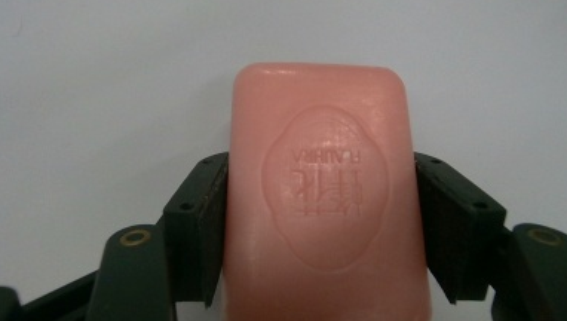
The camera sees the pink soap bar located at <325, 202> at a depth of 7.8 centimeters.
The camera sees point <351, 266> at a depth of 7.5 centimeters.
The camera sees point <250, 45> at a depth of 13.1 centimeters.
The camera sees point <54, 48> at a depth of 12.5 centimeters.
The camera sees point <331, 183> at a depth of 8.0 centimeters.
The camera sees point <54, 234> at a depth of 10.5 centimeters.
